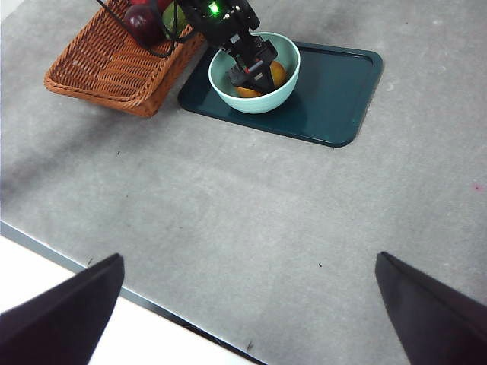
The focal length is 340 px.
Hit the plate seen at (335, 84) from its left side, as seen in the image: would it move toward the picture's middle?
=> no
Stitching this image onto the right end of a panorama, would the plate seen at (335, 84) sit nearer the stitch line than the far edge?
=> no
